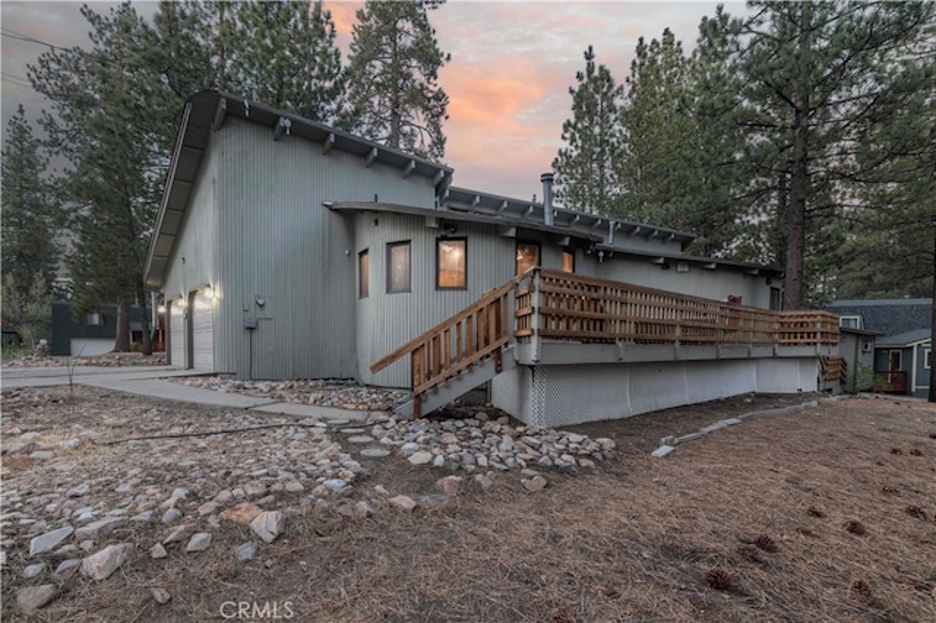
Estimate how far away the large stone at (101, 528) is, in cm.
248.0
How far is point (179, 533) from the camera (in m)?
2.475
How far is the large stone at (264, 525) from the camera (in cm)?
259.0
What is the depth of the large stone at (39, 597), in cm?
197.7
